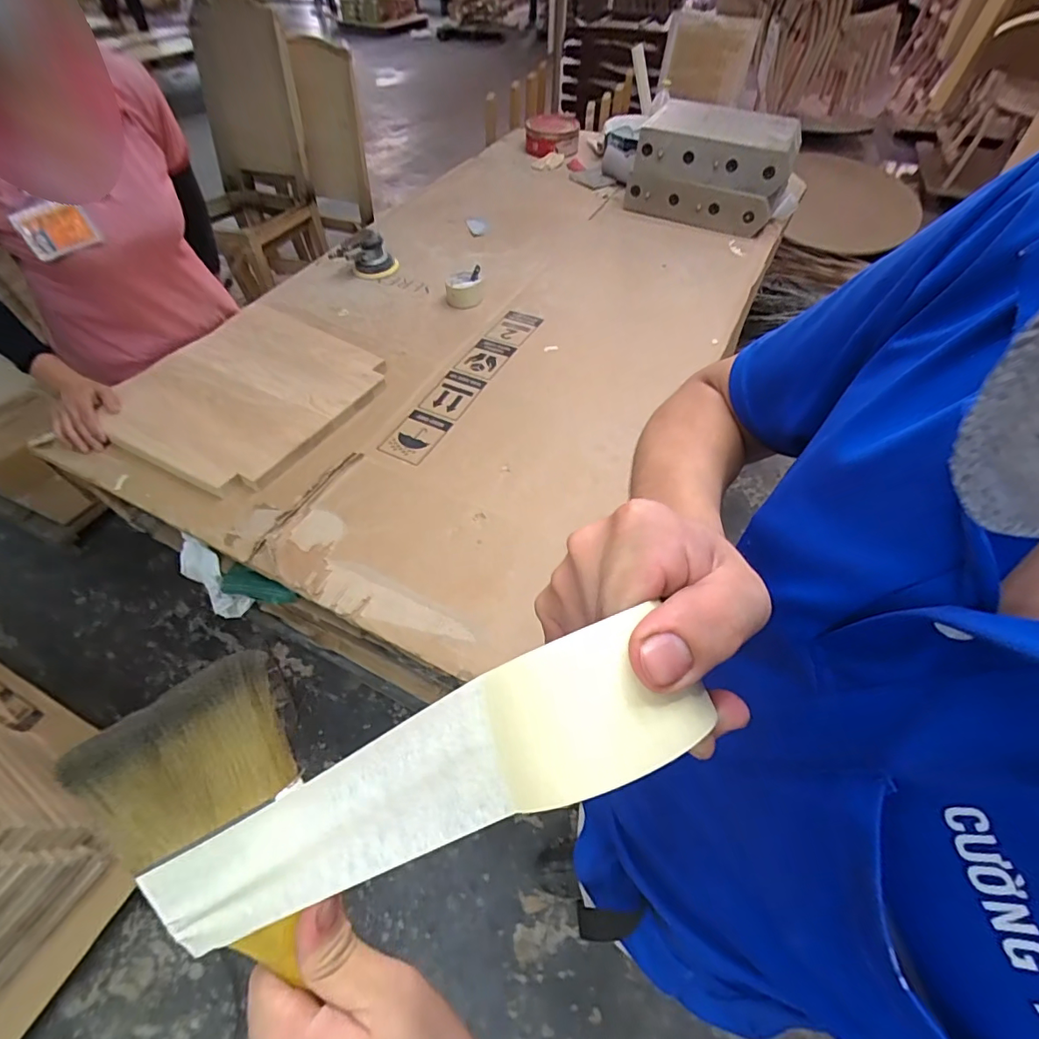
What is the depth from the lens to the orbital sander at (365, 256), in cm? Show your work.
Edges: (353, 234), (388, 277)
Real size across the view ~ 13.9 cm
Size in the image = sqrt((388 - 353)**2 + (277 - 234)**2) = 55 px
Focal length ~ 500 px
Depth = focal length * real size / size in the image = 500 * 13.9 / 55 = 126.4 cm
